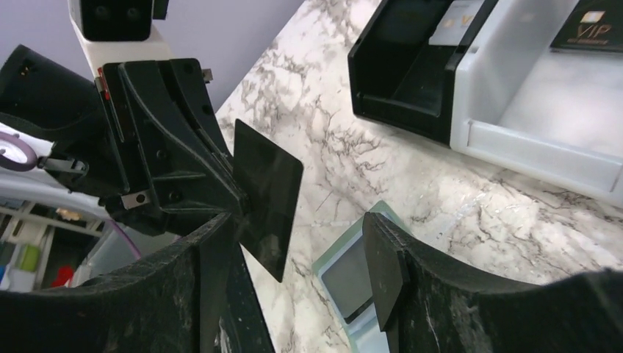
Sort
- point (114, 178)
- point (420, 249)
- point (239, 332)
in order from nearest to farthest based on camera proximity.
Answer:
point (420, 249), point (114, 178), point (239, 332)

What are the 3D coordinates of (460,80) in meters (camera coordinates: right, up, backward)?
(0.105, 0.071, -0.228)

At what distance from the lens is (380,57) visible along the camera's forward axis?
1.084 feet

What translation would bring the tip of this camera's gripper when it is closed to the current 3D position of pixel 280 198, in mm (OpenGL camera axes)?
(-10, 8, -13)

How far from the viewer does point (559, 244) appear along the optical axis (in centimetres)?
21.3

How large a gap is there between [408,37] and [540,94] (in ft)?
0.474

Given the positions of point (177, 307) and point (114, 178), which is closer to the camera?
point (177, 307)

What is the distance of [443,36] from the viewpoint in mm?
340

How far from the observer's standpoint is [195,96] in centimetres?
21.5

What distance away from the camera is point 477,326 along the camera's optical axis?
5.2 cm

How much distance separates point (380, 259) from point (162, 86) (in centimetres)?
17.5

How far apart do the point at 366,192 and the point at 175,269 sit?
0.883 ft

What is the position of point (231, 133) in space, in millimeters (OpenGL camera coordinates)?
(-153, 83, -588)

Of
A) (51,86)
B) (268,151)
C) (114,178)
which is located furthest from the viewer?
(114,178)

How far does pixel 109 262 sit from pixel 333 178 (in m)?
0.643

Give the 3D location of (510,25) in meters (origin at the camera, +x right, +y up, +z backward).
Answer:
(0.141, 0.110, -0.226)

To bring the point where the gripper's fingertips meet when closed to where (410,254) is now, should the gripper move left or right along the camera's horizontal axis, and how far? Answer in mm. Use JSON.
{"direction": "right", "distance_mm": 34}

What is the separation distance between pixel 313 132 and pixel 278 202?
280mm

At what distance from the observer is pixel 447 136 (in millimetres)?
258

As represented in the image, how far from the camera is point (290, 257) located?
0.370 metres

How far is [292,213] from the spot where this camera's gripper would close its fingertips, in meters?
0.011

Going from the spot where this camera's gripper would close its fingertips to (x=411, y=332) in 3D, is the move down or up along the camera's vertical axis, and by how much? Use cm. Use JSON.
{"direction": "down", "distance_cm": 2.1}

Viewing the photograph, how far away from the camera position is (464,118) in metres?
0.239

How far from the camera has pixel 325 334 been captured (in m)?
0.302

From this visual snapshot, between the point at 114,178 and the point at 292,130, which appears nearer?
the point at 114,178

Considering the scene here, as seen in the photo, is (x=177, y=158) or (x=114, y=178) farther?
(x=114, y=178)

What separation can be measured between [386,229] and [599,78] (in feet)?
0.783
